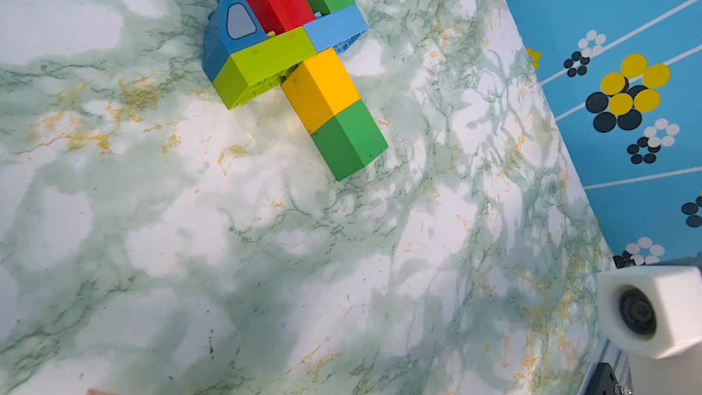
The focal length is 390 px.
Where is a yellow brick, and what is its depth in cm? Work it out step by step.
Location: (319, 88)
Edge pixels: (293, 106), (347, 73)
Span in the image = sqrt((347 - 293)^2 + (106 - 73)^2) = 63 px
True span ≈ 4.3 cm
Distance = focal length * true span / span in the image = 390 * 4.3 / 63 = 26.6 cm
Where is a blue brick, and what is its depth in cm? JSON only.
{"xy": [334, 31], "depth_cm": 27.8}
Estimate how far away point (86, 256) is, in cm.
19.3
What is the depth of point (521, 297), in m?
0.409
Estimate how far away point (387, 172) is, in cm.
32.9
